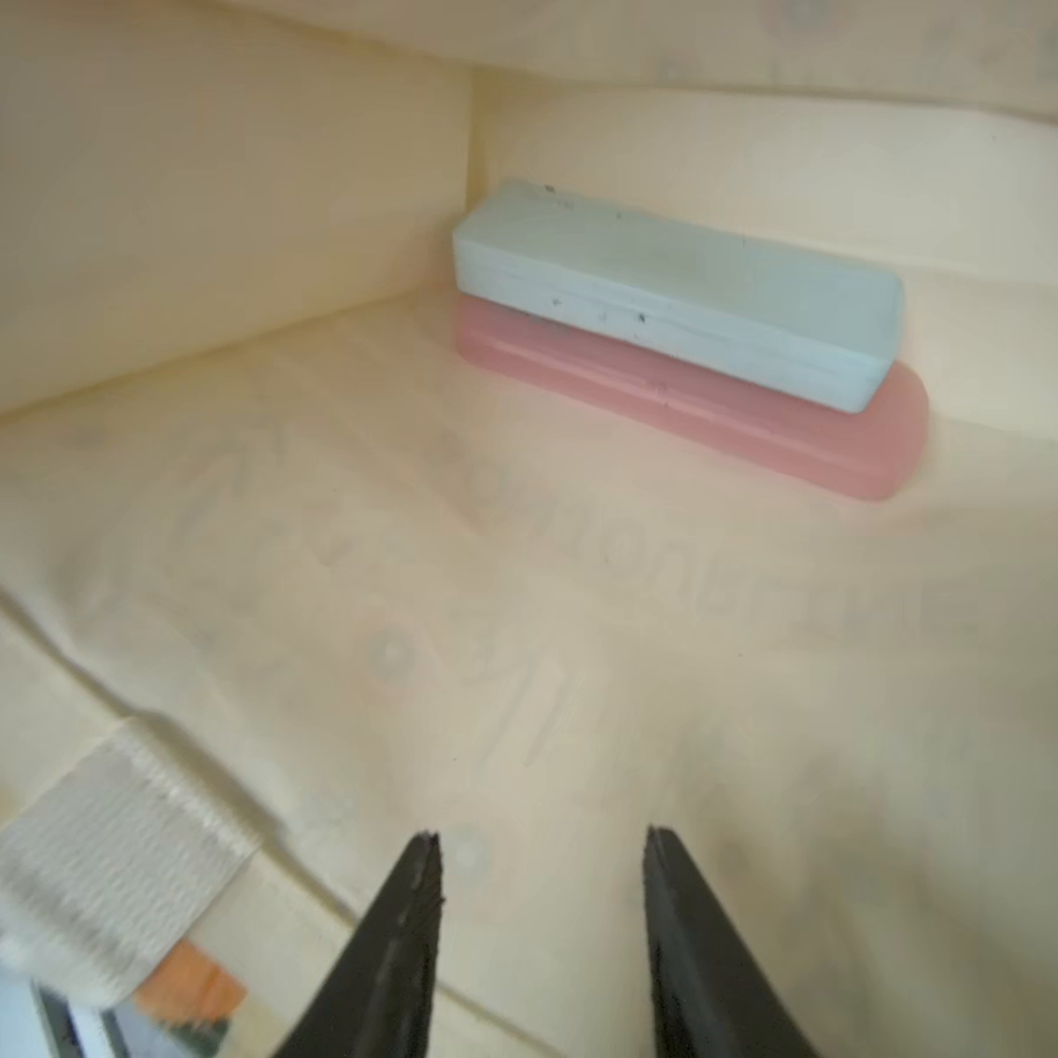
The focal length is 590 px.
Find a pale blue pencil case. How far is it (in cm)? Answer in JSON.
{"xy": [787, 317], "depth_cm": 21.8}
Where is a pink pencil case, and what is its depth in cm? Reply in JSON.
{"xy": [635, 383], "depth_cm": 24.7}
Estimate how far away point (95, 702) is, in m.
0.147
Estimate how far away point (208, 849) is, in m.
0.136
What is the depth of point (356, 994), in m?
0.064
